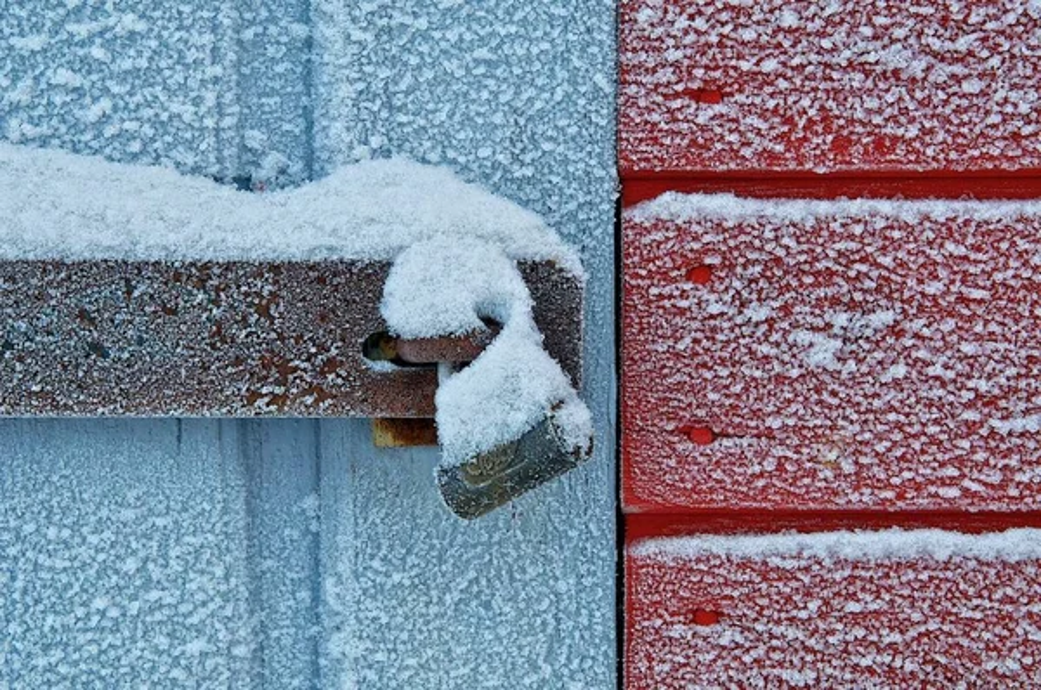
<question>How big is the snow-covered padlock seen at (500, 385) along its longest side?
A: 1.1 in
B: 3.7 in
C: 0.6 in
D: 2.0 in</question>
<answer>B: 3.7 in</answer>
